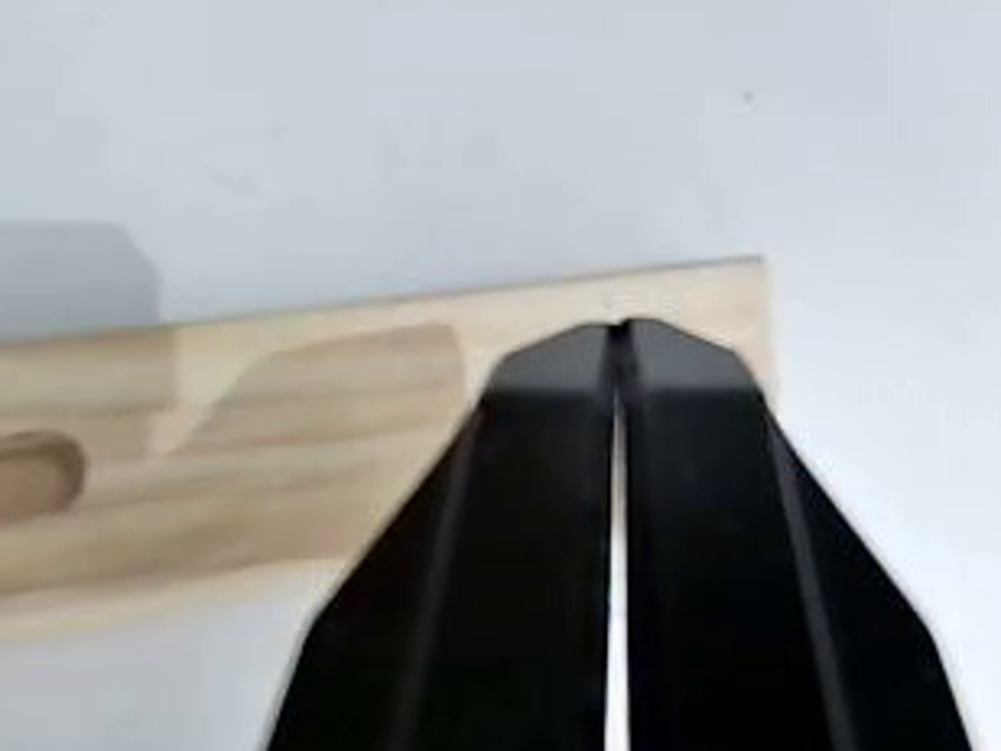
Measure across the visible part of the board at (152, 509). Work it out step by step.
True size ≈ 3.8 cm
Opposite edges: (131, 333), (164, 604)
Size in pixels = √((164 - 131)² + (604 - 333)²) = 273 px
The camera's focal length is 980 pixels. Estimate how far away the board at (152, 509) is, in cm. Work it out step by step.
Distance = focal length · true size / size in pixels = 980 · 3.8 / 273 = 13.6 cm
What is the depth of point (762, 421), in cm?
7.7
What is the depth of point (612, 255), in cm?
16.2
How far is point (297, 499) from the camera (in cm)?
14.1
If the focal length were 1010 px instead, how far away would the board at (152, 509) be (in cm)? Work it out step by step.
Distance = focal length · true size / size in pixels = 1010 · 3.8 / 273 = 14.1 cm
